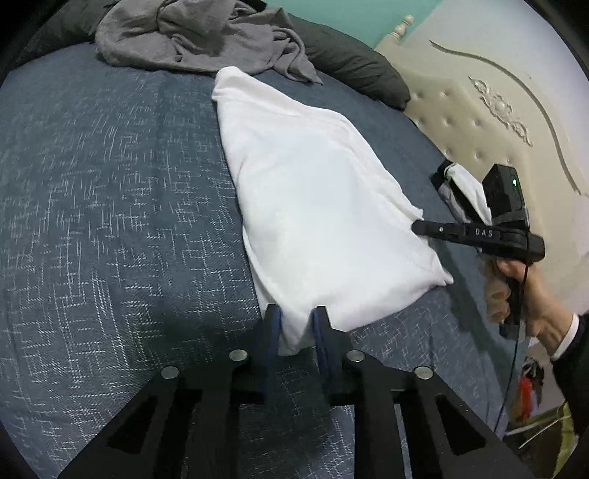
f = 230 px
Tell me the distance between the camera and the surface at [377, 235].
around 196 mm
Of the surface at [271, 77] and the surface at [366, 93], which lies nearer to the camera?
the surface at [271, 77]
What's the z-distance of the surface at [171, 334] from the camera?
around 100 mm
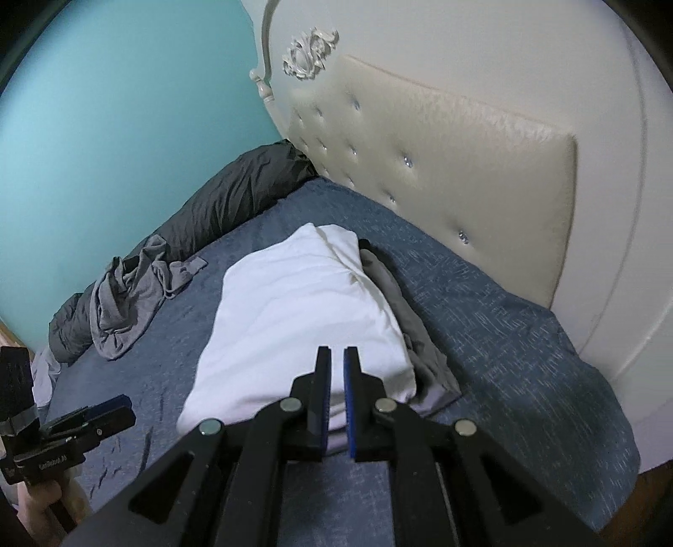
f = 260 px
Tell me the distance between the camera and the surface at [209, 213].
around 853 mm
Of the surface at [181, 417] and the surface at [398, 362], which lies nearer to the camera?
the surface at [398, 362]
What's the z-distance of the surface at [149, 107] from the camera?
around 773 mm
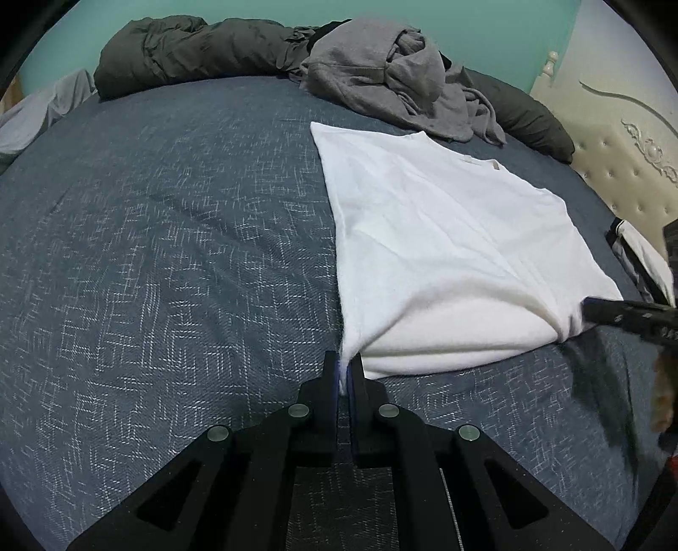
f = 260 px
Tell me the distance between the camera and the surface at [268, 422].
around 73 mm
Of the surface at [333, 331] and the surface at [323, 216], which lies nearer to the camera?
the surface at [333, 331]
What's the z-distance of the surface at [479, 488] from the camera?
around 42 mm
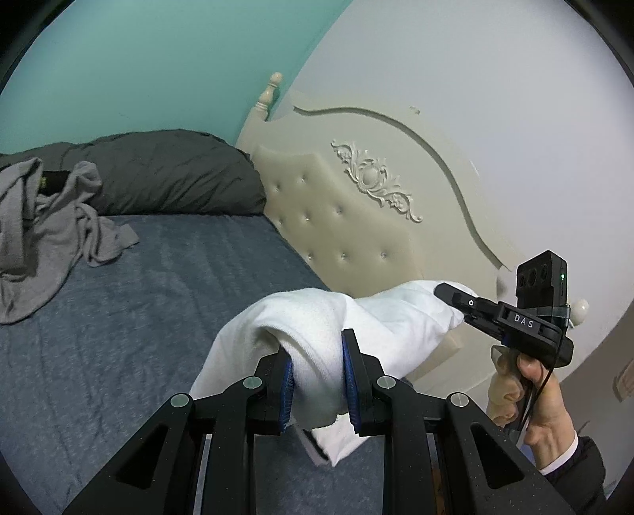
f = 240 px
Tell me the distance between the camera and the surface at [149, 158].
around 594 mm
Of the surface at [431, 241] and the surface at [184, 107], which lies nearer to the camera?
the surface at [431, 241]
What's the z-distance of the surface at [305, 332] from the camera?
around 98 mm
